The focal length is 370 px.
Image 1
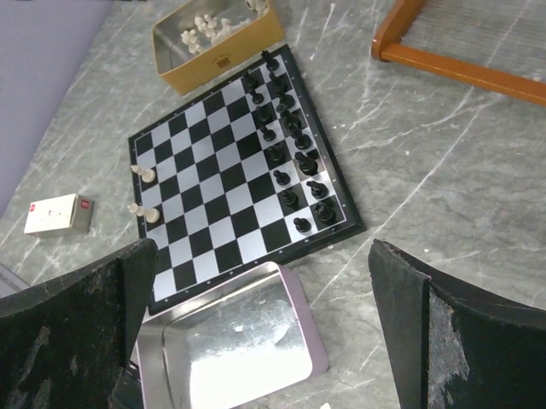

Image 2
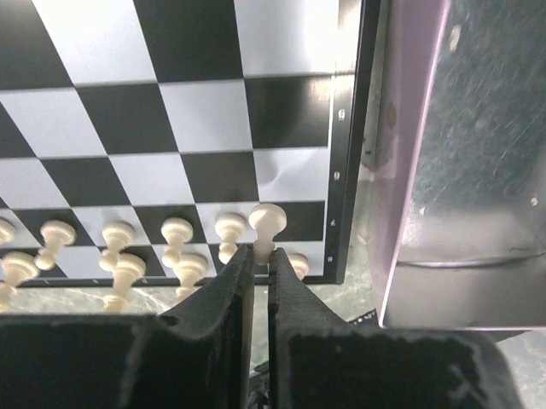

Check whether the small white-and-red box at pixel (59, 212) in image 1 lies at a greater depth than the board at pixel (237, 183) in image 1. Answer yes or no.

yes

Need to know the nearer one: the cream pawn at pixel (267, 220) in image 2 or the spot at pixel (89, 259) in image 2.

the cream pawn at pixel (267, 220) in image 2

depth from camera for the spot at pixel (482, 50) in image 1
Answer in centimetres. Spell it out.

forty centimetres

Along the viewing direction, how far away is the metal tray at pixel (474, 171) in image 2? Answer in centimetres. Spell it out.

eighteen centimetres

